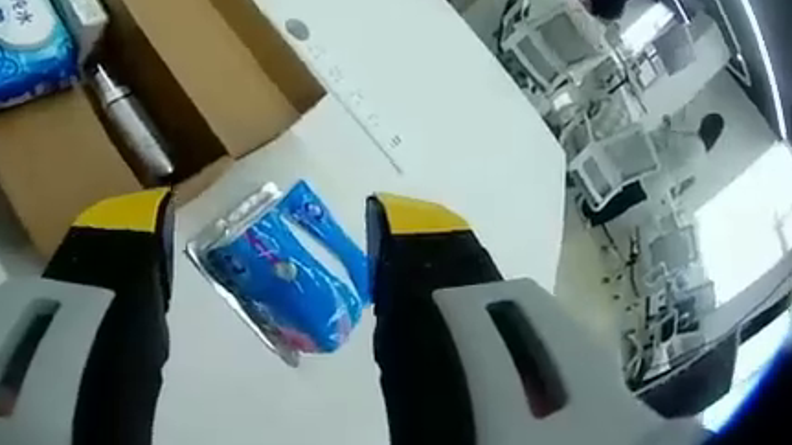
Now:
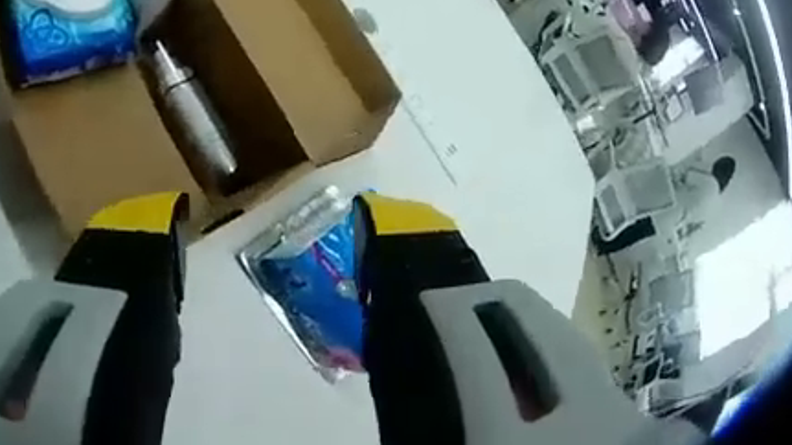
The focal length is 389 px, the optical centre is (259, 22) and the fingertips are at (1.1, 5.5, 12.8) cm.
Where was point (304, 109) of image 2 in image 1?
[232, 112]
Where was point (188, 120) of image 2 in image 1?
[127, 129]
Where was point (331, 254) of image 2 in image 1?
[266, 239]
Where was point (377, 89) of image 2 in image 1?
[302, 89]
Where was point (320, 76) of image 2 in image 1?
[251, 83]
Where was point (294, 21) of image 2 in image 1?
[223, 36]
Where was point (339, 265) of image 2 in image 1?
[273, 248]
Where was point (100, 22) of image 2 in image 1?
[44, 52]
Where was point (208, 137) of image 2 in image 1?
[145, 142]
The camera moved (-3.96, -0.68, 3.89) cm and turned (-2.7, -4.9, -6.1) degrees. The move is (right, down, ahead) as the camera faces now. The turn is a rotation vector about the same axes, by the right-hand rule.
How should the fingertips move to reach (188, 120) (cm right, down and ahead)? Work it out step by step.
Match in image 1: (127, 129)
Lens distortion: too large to triangulate
Depth ≈ 27.7 cm
Right of the camera ≈ -5.3 cm
Down from the camera ≈ 7.2 cm
Offset = (right, down, depth) - fingertips = (-5.3, 7.2, 27.7) - (1.1, 5.5, 12.8) = (-6.4, 1.7, 14.9) cm
If I closed now, would that point be between the fingertips? no
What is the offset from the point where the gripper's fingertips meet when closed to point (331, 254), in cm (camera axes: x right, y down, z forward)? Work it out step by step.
Match in image 1: (266, 239)
Lens distortion: too large to triangulate
Depth ≈ 23.0 cm
Right of the camera ≈ 4.9 cm
Down from the camera ≈ 16.0 cm
Offset = (right, down, depth) - fingertips = (4.9, 16.0, 23.0) - (1.1, 5.5, 12.8) = (3.8, 10.5, 10.2) cm
If I closed now, would that point be between the fingertips? no
